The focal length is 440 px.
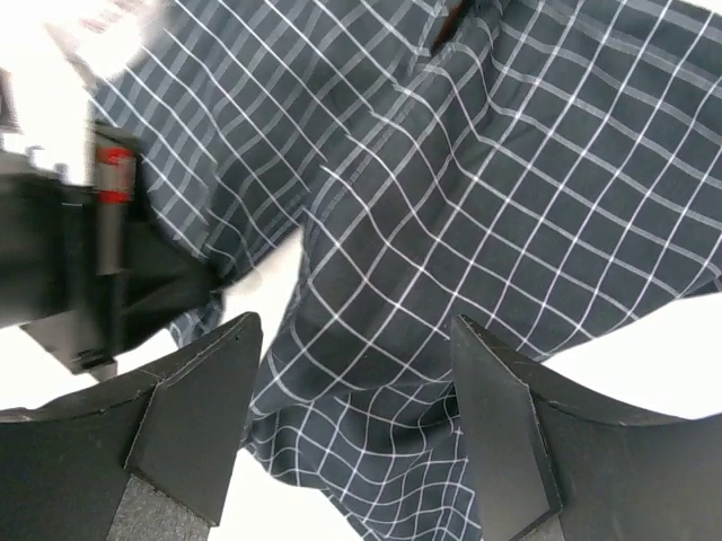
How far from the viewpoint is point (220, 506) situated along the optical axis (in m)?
0.110

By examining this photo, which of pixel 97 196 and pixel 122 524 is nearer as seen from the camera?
pixel 122 524

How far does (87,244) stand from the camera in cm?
16.3

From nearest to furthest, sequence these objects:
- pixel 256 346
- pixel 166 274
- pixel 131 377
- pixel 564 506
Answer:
pixel 564 506, pixel 131 377, pixel 256 346, pixel 166 274

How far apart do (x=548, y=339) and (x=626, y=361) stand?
0.171 feet

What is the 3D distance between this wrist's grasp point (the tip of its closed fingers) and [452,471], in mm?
188

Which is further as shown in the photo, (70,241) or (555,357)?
(555,357)

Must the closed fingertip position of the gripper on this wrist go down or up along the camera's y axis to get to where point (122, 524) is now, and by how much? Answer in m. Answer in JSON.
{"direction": "down", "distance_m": 0.023}

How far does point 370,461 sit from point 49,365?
1.159 feet

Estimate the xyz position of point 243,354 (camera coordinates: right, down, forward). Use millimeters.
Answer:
(-37, 25, 127)

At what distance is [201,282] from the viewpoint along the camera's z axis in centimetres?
25.4

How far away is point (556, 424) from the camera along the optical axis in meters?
0.063

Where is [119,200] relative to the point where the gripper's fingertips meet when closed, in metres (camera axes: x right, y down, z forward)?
(-0.089, -0.044, 0.016)

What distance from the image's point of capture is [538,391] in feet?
0.269

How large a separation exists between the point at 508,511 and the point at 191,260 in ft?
0.682

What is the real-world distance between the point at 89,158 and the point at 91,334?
70 millimetres

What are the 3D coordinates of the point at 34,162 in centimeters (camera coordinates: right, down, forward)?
(-12.3, -3.8, 15.9)

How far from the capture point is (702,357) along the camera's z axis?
0.249m

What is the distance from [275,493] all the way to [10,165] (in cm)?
28.4

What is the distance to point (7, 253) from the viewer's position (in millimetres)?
147

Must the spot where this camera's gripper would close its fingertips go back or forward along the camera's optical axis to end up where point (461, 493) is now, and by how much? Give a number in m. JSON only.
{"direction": "forward", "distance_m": 0.139}

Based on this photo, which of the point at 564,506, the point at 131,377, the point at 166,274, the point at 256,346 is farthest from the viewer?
the point at 166,274

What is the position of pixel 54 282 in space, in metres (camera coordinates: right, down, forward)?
(-0.117, 0.006, 0.163)

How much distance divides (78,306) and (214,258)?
0.400 ft

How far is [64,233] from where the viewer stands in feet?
0.524

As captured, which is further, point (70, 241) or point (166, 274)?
point (166, 274)

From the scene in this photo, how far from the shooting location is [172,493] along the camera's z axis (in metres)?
0.083
